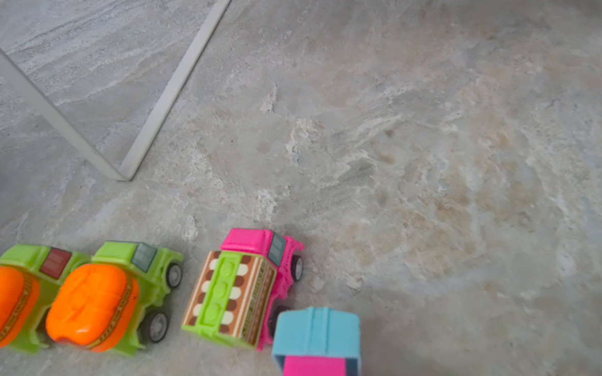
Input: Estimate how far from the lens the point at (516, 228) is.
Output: 14.3 centimetres
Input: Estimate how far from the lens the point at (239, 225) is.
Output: 17.5 centimetres
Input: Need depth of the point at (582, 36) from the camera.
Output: 20.2 centimetres
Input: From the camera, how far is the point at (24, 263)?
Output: 14.8 centimetres
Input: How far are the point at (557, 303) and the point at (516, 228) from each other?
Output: 3.3 centimetres
